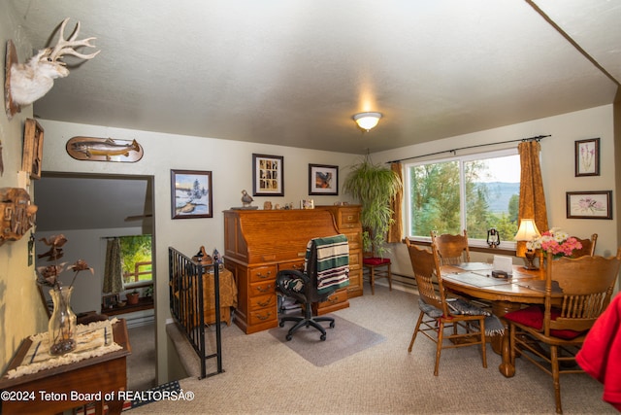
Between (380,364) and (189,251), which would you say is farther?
(189,251)

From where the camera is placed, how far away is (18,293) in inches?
58.7

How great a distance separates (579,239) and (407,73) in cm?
254

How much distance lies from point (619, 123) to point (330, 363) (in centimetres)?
343

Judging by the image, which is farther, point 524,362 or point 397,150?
point 397,150

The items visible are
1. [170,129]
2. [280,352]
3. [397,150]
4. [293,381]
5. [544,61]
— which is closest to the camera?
[544,61]

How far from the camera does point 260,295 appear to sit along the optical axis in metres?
3.36

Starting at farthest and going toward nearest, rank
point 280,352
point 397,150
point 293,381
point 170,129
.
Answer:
point 397,150 > point 170,129 > point 280,352 > point 293,381

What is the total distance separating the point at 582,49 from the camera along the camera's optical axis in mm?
1674

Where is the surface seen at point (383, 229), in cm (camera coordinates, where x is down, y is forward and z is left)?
(35, 460, -115)

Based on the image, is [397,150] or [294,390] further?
[397,150]

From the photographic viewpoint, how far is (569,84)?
233cm

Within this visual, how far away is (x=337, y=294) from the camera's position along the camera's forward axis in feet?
13.0

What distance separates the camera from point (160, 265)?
11.8ft

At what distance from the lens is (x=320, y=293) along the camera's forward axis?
299cm

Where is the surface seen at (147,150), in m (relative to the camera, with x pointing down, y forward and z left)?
(-0.69, 3.51, 1.95)

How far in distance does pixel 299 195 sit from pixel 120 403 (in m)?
3.55

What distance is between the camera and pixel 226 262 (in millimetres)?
3865

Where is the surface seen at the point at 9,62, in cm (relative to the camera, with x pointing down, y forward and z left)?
(-63, 127, 131)

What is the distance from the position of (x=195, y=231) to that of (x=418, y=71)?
3.14 m

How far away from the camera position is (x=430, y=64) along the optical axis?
196cm

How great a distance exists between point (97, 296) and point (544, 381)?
678 centimetres

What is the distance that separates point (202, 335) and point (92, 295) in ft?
14.9
